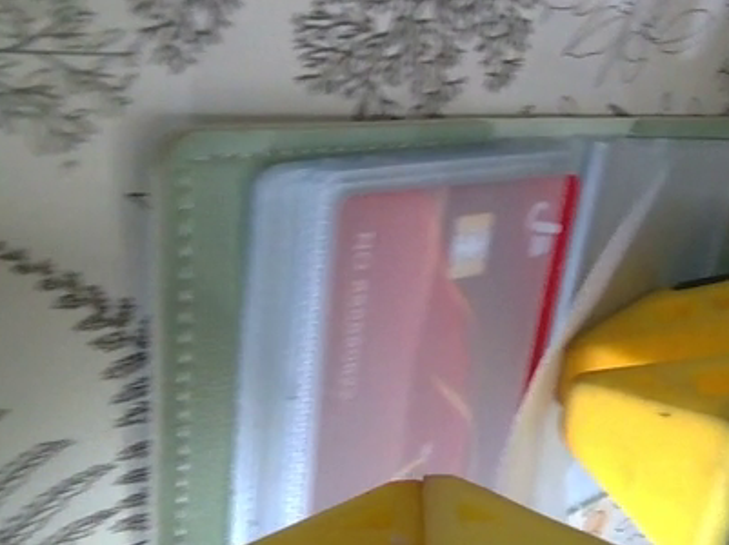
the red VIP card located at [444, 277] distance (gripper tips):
1.6 inches
